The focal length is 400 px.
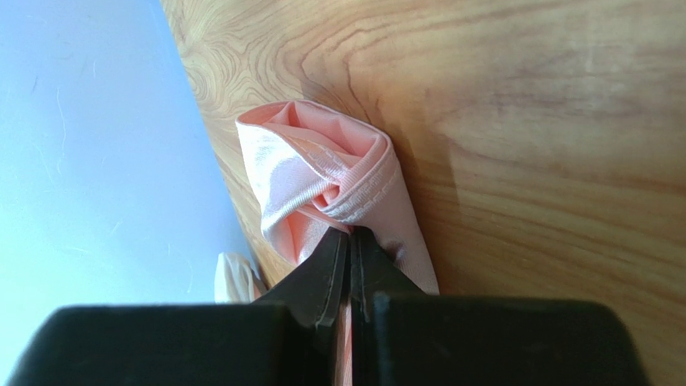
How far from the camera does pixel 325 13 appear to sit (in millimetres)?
126

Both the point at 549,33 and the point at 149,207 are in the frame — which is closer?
the point at 549,33

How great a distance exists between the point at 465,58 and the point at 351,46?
0.160 ft

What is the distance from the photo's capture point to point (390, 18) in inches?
3.83

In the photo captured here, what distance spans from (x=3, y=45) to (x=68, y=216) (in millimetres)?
240

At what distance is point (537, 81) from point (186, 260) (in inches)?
27.71

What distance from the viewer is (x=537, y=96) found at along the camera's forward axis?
68mm

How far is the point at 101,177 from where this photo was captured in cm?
60.1

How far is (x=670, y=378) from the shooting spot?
0.213 ft

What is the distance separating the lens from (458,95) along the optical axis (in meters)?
0.086

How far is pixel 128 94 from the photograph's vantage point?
0.585 m

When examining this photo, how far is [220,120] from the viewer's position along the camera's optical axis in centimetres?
42.7

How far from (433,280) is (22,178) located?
25.35 inches

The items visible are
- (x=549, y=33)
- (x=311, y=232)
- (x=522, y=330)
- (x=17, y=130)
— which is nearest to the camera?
(x=522, y=330)

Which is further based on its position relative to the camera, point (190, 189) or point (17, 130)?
point (190, 189)

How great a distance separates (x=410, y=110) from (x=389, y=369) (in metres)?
0.082

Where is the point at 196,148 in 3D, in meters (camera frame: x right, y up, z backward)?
(-0.234, 0.072, -0.644)

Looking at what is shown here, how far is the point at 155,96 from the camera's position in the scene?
0.600 metres

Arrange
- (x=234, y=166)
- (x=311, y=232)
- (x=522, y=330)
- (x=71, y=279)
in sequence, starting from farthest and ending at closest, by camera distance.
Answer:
(x=71, y=279), (x=234, y=166), (x=311, y=232), (x=522, y=330)

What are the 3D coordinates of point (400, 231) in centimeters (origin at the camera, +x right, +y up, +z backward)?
(1.7, -1.1, -11.9)

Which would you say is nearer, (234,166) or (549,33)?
(549,33)

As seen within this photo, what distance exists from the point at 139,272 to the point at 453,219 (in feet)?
2.218

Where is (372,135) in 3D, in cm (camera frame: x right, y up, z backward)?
(0.9, 1.7, -12.0)
